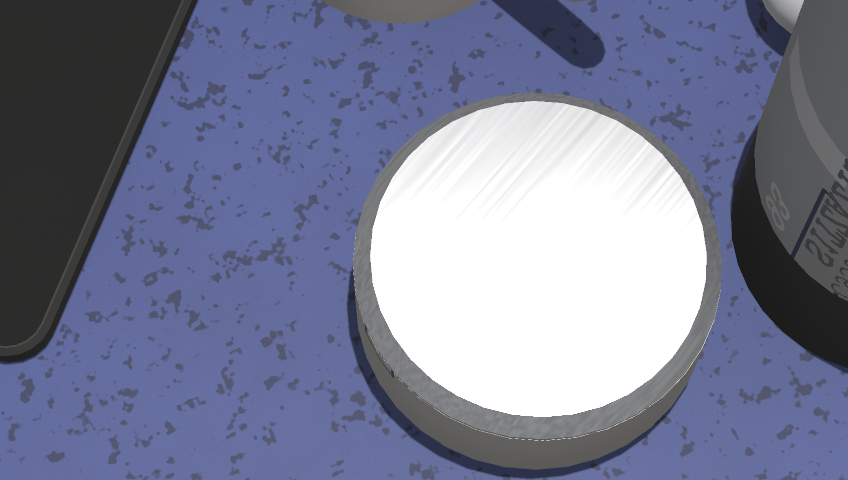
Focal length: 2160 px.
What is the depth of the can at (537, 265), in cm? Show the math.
Physical span ≈ 8.8 cm
Endpoints: (460, 453), (603, 106)
Span in the image = √((603 - 460)² + (453 - 106)²) = 375 px
Distance = focal length × physical span / span in the image = 2160 × 8.8 / 375 = 50.7 cm
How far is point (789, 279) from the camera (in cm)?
49.8
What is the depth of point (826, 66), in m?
0.419
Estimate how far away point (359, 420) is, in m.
0.516
